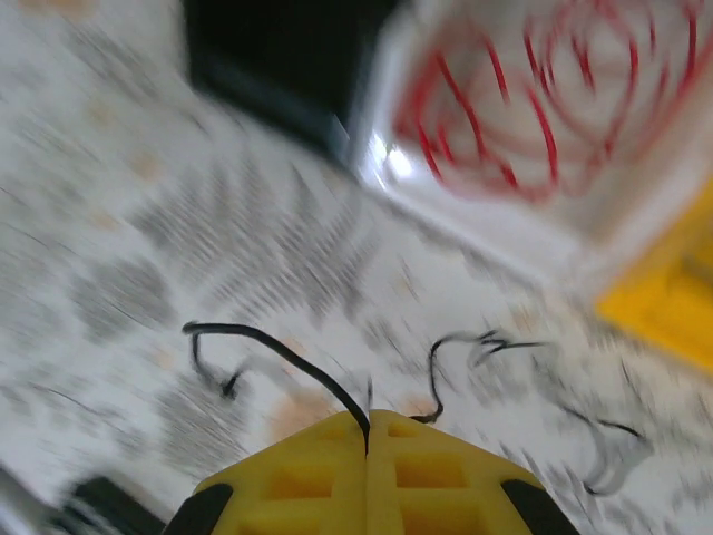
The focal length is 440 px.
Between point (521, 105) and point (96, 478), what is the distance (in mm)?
311

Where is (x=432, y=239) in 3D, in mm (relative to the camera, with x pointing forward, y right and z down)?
(233, 39, -15)

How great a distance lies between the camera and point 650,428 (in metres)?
0.20

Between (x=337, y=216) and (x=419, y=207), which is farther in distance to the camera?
(x=337, y=216)

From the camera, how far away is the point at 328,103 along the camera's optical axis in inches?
8.03

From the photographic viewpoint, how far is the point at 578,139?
0.23 metres

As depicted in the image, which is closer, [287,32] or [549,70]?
[549,70]

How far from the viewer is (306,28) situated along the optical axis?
0.27 meters

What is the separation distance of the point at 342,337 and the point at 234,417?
0.239 ft

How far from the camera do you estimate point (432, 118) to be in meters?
0.20

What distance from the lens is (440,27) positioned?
0.594 feet

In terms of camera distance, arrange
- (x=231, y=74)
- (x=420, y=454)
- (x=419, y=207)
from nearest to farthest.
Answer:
1. (x=420, y=454)
2. (x=419, y=207)
3. (x=231, y=74)

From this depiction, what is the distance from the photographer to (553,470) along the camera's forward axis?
199 millimetres

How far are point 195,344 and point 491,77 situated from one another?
0.737 ft

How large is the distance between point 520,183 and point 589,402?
11.3 cm

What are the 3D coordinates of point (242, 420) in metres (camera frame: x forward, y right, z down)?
(0.232, -0.063, 0.082)

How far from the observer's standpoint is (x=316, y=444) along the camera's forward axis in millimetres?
76
